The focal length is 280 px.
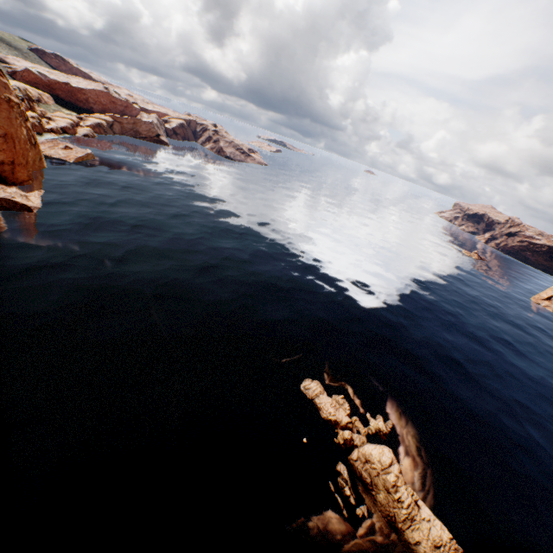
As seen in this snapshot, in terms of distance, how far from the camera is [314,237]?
231 feet

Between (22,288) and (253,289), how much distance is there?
86.0ft

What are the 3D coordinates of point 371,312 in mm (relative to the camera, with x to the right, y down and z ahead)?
(15981, 6002, 46281)

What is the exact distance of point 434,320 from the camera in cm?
5053

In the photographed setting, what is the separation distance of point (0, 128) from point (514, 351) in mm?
93180

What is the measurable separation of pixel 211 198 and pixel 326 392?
192ft

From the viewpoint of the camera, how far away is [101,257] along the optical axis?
1455 inches

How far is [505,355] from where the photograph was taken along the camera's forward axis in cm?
4734

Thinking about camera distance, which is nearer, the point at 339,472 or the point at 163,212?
the point at 339,472

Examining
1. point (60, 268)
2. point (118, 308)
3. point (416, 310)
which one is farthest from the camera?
point (416, 310)

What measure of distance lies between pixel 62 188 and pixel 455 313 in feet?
262

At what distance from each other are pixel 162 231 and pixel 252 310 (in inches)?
947

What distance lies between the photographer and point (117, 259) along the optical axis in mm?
37688

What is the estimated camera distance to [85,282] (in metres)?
32.2

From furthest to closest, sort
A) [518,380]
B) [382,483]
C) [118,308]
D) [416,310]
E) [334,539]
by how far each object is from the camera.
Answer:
[416,310]
[518,380]
[118,308]
[382,483]
[334,539]

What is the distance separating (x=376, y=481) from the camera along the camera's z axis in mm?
21469

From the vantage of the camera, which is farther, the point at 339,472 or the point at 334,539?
the point at 339,472

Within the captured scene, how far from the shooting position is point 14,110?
146 ft

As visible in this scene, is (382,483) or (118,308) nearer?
(382,483)

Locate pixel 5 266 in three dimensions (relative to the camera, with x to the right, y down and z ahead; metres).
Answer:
(-29.99, -1.10, 30.61)

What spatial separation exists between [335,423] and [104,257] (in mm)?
35026

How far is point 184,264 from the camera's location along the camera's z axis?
4162 cm

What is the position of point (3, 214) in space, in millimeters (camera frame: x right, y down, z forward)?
(-38264, -8644, 38688)
